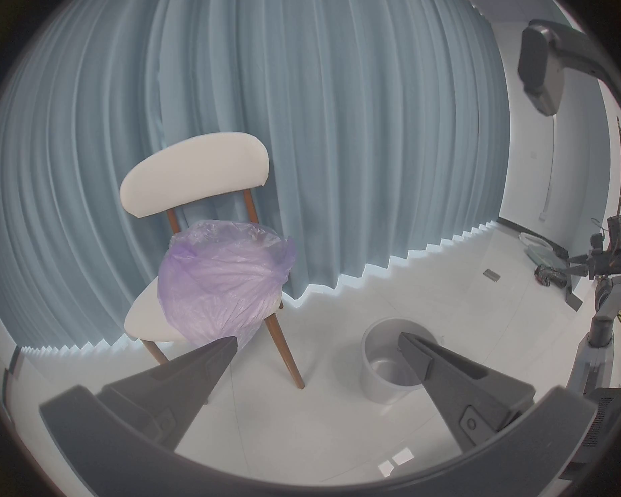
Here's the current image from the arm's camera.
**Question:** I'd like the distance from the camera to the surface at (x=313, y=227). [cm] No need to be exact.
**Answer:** 77 cm

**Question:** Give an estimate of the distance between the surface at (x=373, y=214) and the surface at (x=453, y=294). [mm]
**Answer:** 648 mm

